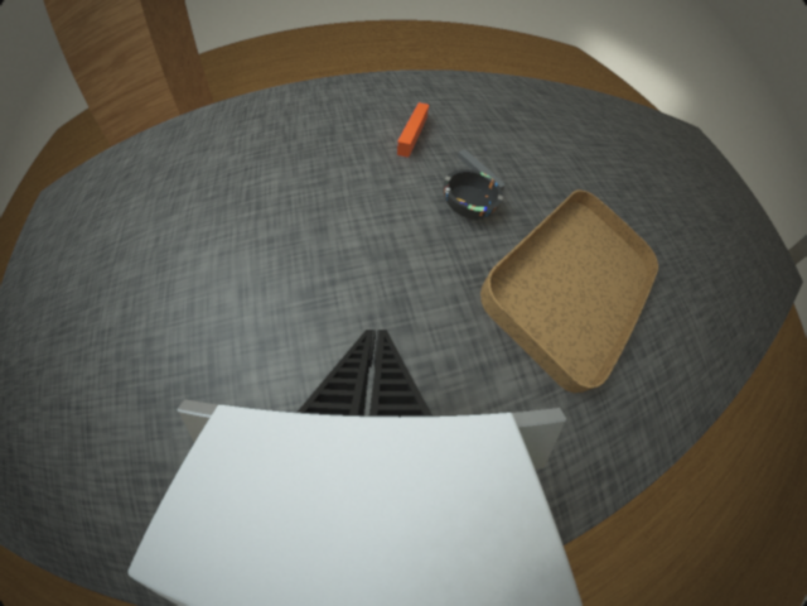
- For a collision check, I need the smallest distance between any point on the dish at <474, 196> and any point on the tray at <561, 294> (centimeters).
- 4 centimetres
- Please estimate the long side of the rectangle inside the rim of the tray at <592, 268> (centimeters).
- 19 centimetres
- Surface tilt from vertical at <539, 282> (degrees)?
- 90°
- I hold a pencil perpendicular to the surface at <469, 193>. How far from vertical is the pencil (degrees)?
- 1°
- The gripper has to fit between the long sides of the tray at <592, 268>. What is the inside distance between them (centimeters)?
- 12 centimetres
